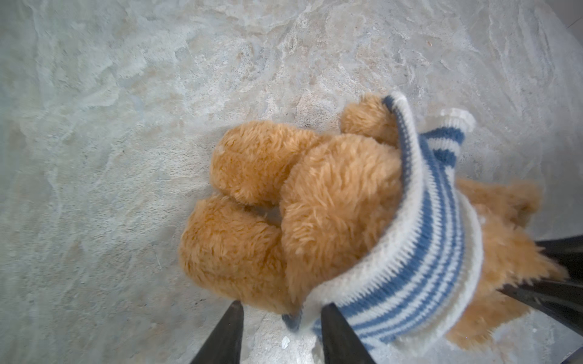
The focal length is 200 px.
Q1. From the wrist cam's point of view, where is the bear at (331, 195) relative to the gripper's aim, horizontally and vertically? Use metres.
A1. Right 0.025 m, then up 0.043 m

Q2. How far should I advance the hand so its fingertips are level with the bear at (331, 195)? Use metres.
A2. 0.026 m

